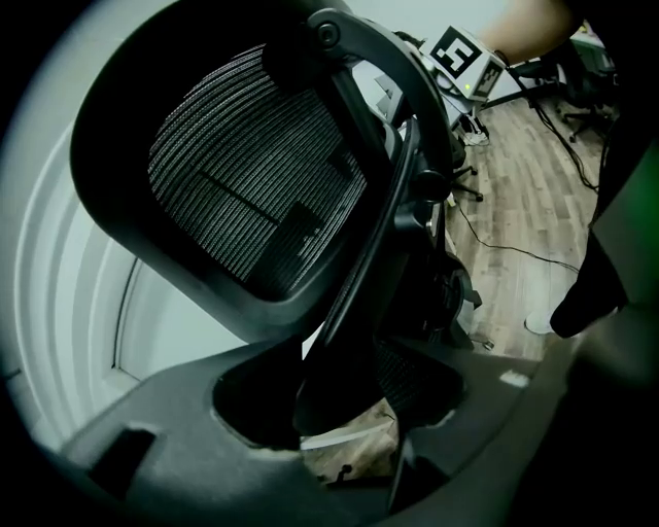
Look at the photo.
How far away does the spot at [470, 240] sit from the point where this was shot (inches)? 35.6 in
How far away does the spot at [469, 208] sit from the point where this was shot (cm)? 97.3 cm
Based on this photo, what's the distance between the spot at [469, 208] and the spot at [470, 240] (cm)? 30.0 cm
